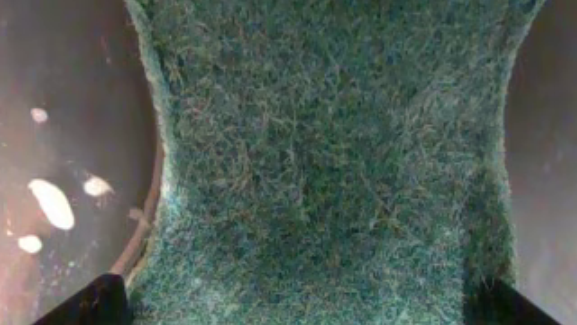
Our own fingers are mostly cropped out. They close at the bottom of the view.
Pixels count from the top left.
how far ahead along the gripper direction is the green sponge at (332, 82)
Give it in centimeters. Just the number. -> 0.8
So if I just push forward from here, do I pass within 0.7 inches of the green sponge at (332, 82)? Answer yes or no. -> No.
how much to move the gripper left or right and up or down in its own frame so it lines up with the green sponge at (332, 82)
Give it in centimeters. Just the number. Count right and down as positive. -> [0.6, -3.7]
